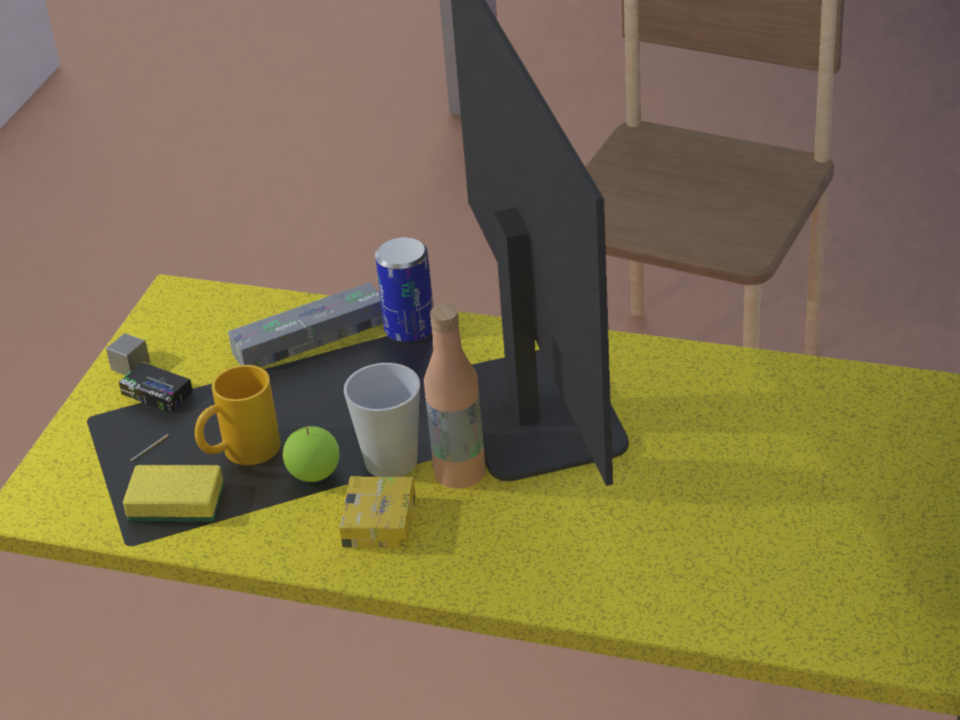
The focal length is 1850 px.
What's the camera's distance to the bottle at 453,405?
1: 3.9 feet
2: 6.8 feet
2
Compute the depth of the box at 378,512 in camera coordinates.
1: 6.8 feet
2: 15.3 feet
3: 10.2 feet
1
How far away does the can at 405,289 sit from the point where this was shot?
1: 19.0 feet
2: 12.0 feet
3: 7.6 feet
3
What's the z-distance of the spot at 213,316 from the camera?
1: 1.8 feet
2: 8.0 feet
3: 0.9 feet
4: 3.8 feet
2
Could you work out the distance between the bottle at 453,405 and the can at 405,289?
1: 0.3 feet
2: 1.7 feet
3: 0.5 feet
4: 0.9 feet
4
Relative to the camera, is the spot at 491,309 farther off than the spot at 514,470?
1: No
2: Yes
2
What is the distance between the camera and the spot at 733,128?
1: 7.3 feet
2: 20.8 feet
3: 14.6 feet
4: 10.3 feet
3
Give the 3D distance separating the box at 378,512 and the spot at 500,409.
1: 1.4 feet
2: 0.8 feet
2
